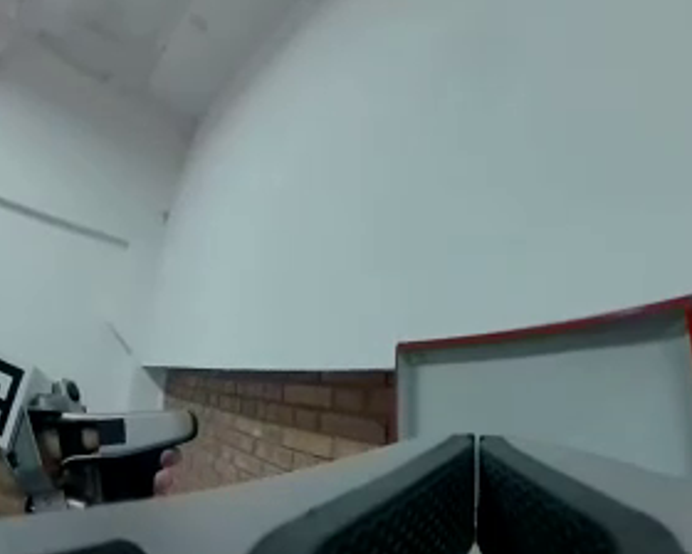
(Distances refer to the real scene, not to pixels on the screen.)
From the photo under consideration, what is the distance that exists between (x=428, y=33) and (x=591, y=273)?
0.63m

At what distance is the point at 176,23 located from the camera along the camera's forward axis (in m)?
1.89

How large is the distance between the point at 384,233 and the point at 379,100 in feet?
1.08

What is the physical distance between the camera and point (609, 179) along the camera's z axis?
31.5cm

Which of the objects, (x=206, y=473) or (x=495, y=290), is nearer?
(x=495, y=290)

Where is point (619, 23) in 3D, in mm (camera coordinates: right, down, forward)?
(329, -335, 326)

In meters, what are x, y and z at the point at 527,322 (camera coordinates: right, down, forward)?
(0.191, 0.054, 0.369)

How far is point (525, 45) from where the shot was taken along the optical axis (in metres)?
0.45

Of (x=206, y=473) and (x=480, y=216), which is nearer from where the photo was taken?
(x=480, y=216)

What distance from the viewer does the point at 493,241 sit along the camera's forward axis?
429 millimetres

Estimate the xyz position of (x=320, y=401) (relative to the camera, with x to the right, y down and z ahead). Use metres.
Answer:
(-0.067, 0.286, 0.887)

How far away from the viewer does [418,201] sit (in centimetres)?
56.2

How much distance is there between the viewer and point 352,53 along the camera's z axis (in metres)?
0.94

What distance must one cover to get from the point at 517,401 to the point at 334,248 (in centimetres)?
45.4

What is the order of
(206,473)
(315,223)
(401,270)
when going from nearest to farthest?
1. (401,270)
2. (315,223)
3. (206,473)

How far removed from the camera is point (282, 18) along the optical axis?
1762mm

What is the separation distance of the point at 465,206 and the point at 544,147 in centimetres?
13.5

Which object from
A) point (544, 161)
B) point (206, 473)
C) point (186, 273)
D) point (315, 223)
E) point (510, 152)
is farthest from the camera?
point (186, 273)

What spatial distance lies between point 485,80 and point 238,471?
1265 millimetres

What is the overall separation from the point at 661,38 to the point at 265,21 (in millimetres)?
2034

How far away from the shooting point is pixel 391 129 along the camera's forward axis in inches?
26.56

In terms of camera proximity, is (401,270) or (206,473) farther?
(206,473)

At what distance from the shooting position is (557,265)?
0.35m
